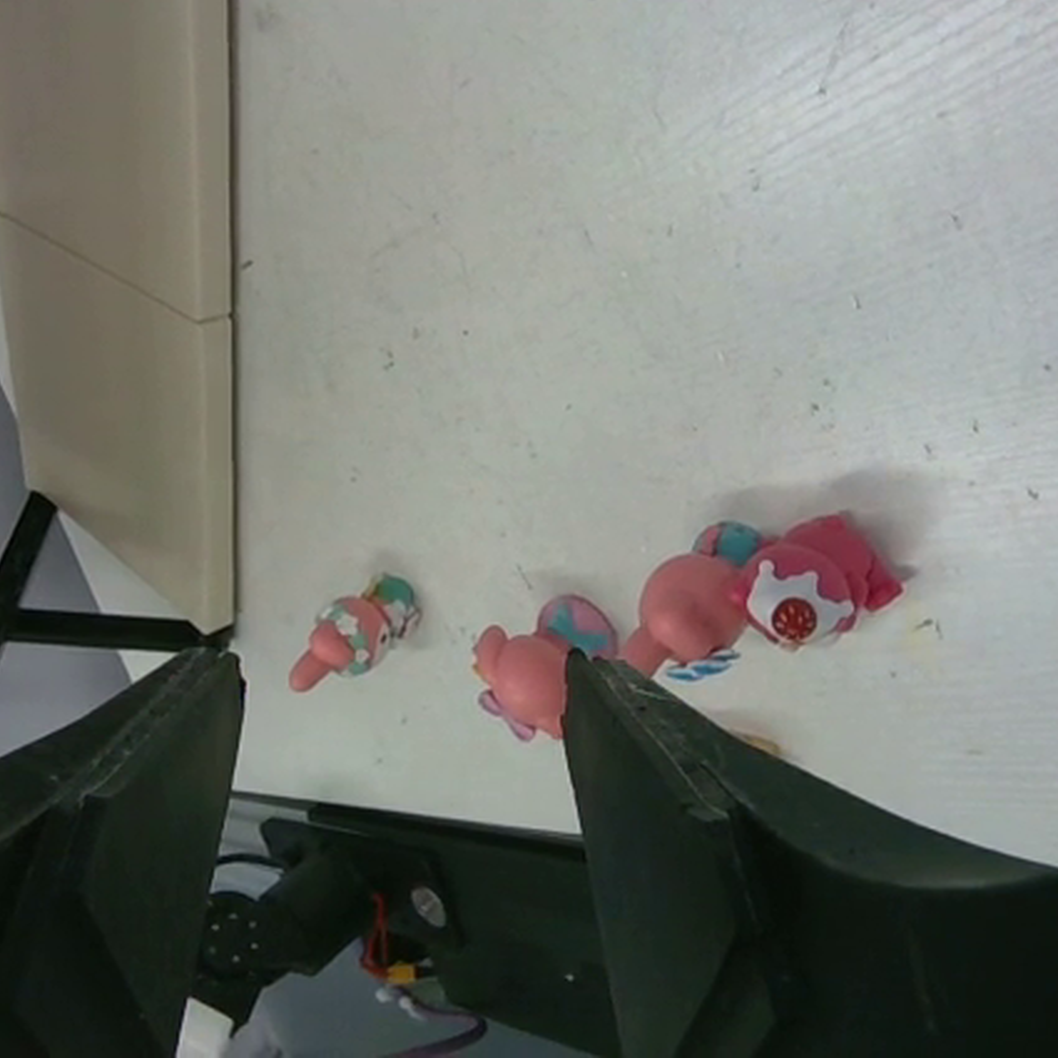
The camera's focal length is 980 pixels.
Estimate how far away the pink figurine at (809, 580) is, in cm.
31.5
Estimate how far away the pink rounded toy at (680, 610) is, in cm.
34.5
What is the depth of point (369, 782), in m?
0.63
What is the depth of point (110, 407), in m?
0.65
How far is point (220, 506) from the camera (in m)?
0.61
